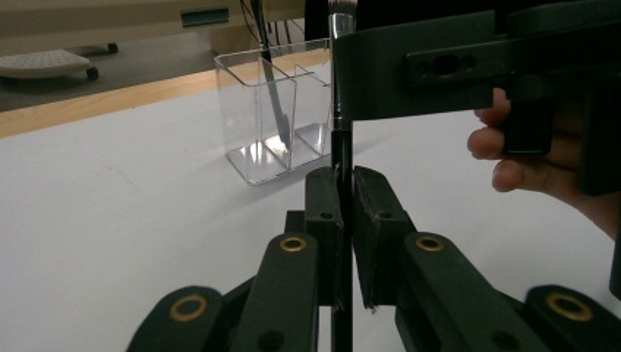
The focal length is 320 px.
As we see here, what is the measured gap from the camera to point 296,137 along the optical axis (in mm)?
291

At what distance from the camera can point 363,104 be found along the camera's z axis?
3.47 inches

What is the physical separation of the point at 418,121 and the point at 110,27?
1.28 m

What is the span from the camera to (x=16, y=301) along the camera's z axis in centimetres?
19.9

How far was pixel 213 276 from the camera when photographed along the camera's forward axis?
8.86 inches

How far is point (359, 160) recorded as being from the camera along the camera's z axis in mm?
341

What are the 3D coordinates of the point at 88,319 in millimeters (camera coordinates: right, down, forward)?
(-138, 89, 196)

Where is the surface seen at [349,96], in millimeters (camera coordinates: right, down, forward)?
(10, -20, 82)

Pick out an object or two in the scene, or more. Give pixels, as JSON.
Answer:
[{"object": "clear plastic divided organiser", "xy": [267, 122]}]

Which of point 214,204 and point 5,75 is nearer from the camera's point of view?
point 214,204

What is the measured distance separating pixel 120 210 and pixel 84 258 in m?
0.05

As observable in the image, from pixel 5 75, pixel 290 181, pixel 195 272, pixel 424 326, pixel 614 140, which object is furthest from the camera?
pixel 5 75

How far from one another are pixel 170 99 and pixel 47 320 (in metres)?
0.28

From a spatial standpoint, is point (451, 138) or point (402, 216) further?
point (451, 138)

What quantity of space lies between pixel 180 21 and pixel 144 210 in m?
1.32

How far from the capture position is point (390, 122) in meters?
0.41

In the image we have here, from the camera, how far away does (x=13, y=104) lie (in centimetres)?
136.8

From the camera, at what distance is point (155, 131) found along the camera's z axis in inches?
13.55
